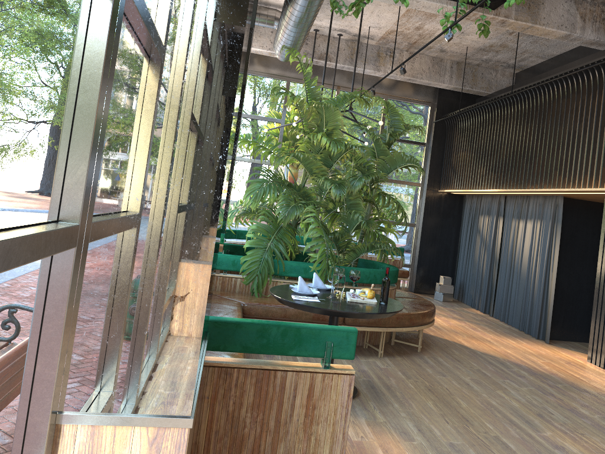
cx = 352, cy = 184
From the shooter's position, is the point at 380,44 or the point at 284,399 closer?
the point at 284,399

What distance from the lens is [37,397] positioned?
148cm

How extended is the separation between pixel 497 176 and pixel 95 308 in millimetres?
7306

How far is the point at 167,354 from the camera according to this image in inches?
63.7

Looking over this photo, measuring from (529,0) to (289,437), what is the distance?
5.68 meters

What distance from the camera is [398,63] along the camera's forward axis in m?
9.53

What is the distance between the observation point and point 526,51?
874 cm

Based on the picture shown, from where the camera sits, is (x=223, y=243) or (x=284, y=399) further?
(x=223, y=243)

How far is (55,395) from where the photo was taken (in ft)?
4.94

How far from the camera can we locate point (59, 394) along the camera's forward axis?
1.54m

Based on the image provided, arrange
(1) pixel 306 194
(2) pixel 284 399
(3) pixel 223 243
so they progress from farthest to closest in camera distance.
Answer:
(1) pixel 306 194 → (3) pixel 223 243 → (2) pixel 284 399

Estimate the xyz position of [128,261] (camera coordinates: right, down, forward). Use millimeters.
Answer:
(-682, 233, 1598)

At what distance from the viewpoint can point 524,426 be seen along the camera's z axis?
4.01 m

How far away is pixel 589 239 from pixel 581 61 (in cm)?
252

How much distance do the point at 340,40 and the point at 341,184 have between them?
3875 millimetres

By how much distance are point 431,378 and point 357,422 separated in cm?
143

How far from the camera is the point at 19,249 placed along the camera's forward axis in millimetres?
1094

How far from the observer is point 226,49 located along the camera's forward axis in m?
1.67

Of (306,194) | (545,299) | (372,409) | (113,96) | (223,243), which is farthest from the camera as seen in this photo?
(545,299)

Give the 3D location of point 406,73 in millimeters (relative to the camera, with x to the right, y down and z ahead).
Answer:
(986, -2031, 9565)

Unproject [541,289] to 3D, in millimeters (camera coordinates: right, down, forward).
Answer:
(2648, 1469, 7345)

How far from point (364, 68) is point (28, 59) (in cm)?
849

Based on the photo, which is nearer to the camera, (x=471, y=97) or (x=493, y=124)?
(x=493, y=124)
